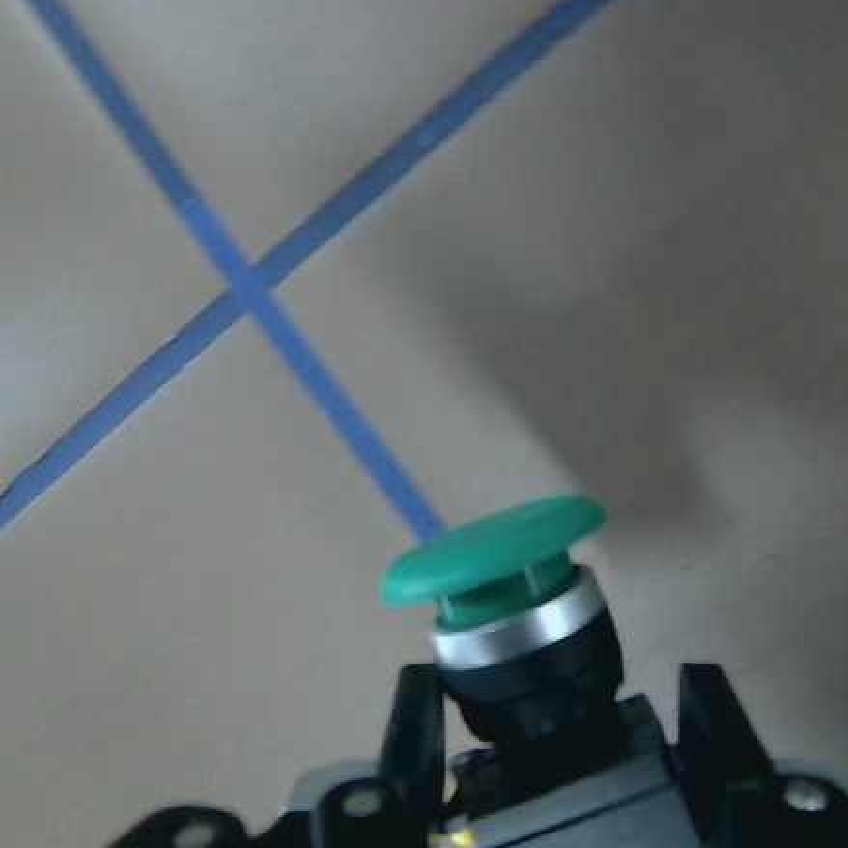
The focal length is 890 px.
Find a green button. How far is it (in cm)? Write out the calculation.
Location: (501, 563)
Edge pixels: (387, 602), (585, 536)
Size in the image = sqrt((585 - 387)**2 + (602 - 536)**2) = 209 px
Real size ~ 3.8 cm
Depth = focal length * real size / size in the image = 890 * 3.8 / 209 = 16.2 cm
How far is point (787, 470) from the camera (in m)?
0.262
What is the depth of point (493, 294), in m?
0.274
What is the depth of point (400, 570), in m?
0.162
